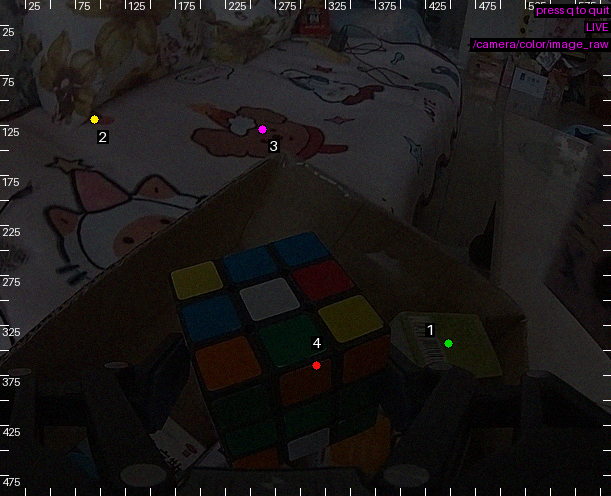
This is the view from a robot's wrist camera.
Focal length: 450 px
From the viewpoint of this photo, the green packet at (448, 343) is 23.6 centimeters away.
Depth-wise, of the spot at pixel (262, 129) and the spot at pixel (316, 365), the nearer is the spot at pixel (316, 365).
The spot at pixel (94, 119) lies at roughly 66.8 centimeters from the camera.
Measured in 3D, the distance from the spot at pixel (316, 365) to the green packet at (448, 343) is 15.7 centimeters.
